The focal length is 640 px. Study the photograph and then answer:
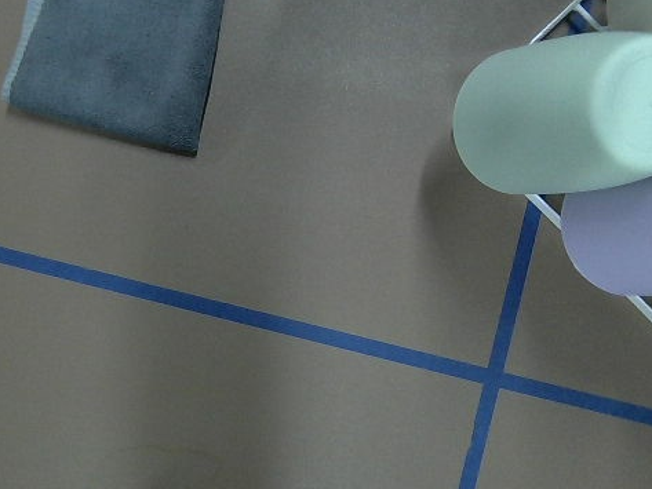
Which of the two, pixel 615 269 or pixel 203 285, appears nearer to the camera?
pixel 615 269

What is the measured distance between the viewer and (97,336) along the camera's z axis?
0.40 metres

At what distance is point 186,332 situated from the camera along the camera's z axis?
40.0cm

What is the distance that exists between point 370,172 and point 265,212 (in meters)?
0.07

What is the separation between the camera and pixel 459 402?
40.1 cm

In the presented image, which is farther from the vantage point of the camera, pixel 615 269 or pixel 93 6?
pixel 93 6

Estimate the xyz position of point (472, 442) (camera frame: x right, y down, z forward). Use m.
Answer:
(0.090, 0.123, 0.400)

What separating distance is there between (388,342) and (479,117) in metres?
0.16

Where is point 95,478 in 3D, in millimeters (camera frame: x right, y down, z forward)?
(-144, 146, 396)

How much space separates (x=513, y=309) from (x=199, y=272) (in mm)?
198

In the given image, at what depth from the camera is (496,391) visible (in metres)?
0.40

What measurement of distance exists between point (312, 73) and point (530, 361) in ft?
0.74

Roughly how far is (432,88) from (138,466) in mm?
301

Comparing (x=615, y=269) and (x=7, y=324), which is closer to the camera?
(x=615, y=269)

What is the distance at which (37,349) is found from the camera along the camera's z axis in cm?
39.8

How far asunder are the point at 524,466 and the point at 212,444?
193mm

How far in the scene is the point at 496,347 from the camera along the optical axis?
40.2 cm

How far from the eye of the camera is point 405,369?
1.315 feet

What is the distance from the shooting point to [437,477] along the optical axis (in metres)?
0.40

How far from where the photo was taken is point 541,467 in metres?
0.40

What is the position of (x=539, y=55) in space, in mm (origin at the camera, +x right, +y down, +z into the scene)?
(94, -83, 282)
